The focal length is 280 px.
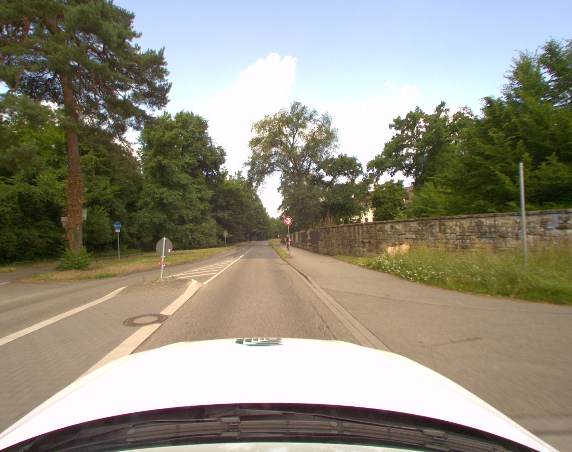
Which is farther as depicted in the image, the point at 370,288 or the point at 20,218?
the point at 20,218

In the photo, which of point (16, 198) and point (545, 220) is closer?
point (545, 220)

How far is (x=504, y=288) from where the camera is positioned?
6.59 metres

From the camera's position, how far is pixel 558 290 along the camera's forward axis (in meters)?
5.99

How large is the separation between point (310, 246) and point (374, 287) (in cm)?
1915

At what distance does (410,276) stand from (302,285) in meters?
3.23

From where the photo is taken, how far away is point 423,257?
8.42 m

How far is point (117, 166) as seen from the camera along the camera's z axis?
1279cm

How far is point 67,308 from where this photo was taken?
19.4ft

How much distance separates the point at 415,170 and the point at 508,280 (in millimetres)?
52187

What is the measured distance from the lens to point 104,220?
2801 centimetres

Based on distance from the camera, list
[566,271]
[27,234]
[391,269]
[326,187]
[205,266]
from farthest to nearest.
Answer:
[326,187] > [27,234] > [205,266] > [391,269] > [566,271]

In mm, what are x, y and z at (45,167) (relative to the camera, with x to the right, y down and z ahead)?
(-10180, -2438, 10933)

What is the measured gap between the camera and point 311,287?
8090 millimetres

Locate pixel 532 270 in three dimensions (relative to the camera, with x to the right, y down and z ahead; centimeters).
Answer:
(545, 100, 701)

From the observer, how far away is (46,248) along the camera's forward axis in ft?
70.5

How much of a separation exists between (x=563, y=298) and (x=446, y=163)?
16.2 metres

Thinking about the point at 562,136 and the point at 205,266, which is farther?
the point at 205,266

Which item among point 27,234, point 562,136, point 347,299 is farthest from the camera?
point 27,234

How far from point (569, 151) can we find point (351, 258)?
8617 millimetres

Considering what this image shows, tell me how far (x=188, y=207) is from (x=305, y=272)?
19238mm

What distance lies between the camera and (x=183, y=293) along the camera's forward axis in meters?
7.04

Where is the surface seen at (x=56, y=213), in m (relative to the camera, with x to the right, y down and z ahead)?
(-20.50, -1.17, 23.09)
